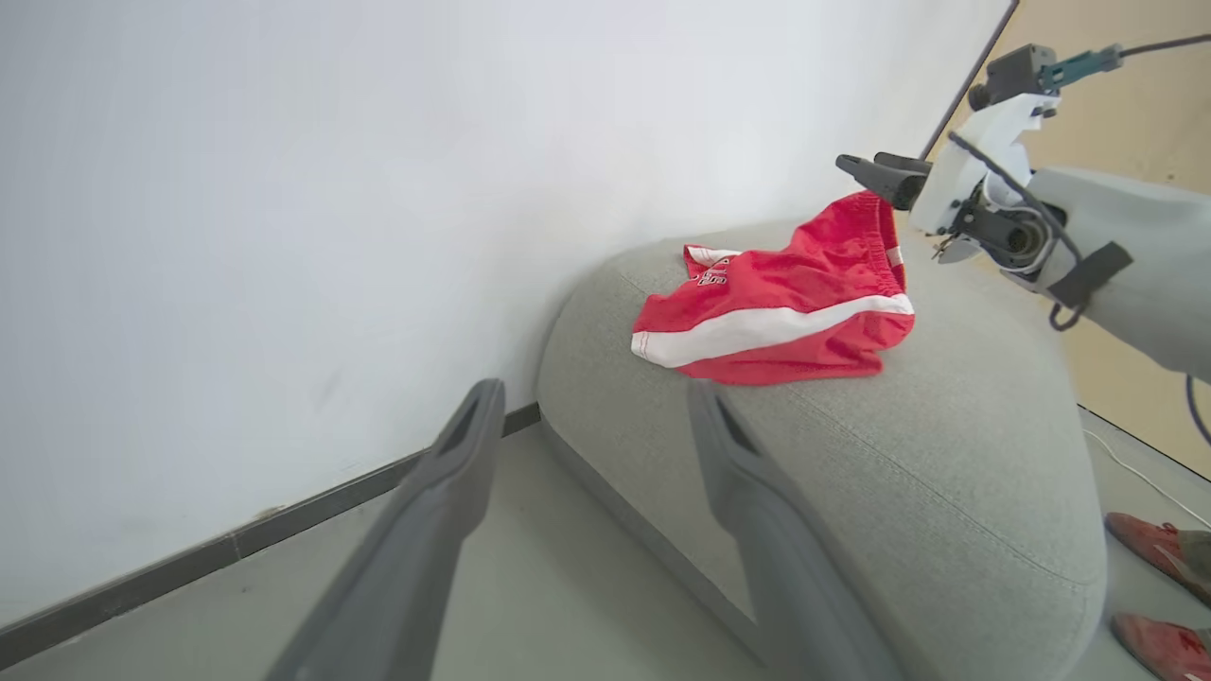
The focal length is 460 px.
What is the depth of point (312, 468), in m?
0.486
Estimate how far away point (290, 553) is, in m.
0.497
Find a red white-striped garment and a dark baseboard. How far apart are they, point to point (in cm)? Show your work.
Red white-striped garment: pixel (788, 315), depth: about 40.6 cm
Dark baseboard: pixel (308, 512), depth: about 51.3 cm
Difference across the image: about 54.5 cm
Depth difference = 51.3 - 40.6 = 10.7 cm
Straight-line distance = sqrt(difference across the image^2 + depth difference^2) = sqrt(54.5^2 + 10.7^2) = 55.5 cm
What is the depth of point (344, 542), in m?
0.526
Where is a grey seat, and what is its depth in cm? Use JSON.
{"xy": [931, 452], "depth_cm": 37.7}
